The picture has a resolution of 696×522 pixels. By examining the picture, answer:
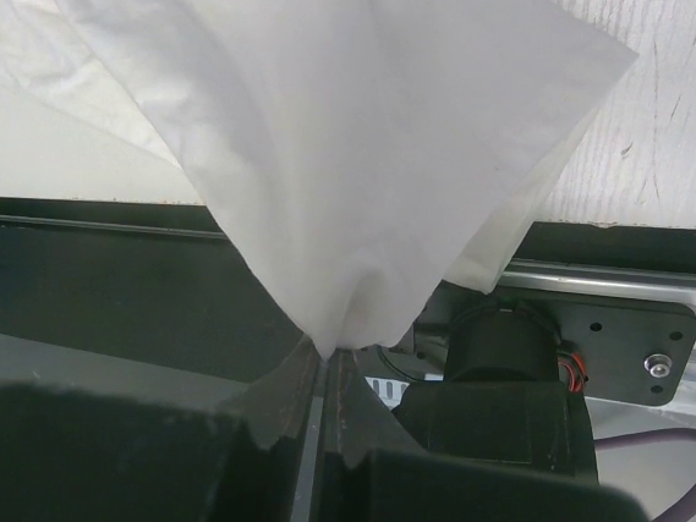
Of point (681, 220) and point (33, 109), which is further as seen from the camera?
point (33, 109)

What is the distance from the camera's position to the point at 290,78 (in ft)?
0.836

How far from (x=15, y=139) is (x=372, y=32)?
10.68 inches

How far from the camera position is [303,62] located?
25.0 cm

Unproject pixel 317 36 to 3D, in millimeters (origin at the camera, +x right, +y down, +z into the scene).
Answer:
(-16, -113, 242)

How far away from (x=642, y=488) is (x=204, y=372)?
0.369m

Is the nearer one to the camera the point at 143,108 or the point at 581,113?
the point at 581,113

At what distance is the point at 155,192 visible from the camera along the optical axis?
332 mm

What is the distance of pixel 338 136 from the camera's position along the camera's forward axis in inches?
10.23

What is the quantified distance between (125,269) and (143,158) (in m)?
0.103

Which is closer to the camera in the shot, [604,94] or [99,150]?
[604,94]

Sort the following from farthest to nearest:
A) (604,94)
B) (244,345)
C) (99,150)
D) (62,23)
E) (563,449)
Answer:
(244,345)
(99,150)
(62,23)
(604,94)
(563,449)

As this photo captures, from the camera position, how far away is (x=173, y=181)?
0.320 metres

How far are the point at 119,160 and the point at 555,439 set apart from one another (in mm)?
306

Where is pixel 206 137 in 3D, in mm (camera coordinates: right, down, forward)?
(-82, -71, 273)

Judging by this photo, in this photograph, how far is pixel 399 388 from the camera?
1.139 feet

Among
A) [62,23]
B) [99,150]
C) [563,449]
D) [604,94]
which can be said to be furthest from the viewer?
[99,150]

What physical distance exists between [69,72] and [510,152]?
10.42 inches

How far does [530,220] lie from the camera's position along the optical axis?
269 mm

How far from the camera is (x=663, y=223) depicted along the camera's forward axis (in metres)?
0.254

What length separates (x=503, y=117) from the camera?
24.7cm

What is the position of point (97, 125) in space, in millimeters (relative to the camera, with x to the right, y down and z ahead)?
(-162, -88, 304)

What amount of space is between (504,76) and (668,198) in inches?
4.12
